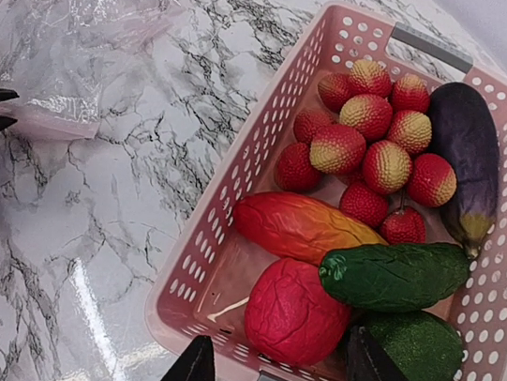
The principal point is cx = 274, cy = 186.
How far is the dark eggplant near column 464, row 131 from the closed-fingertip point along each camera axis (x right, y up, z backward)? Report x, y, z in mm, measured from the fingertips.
(148, 94, -128)

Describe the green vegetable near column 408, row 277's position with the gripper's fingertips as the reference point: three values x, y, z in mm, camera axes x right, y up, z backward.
(68, 5, -58)

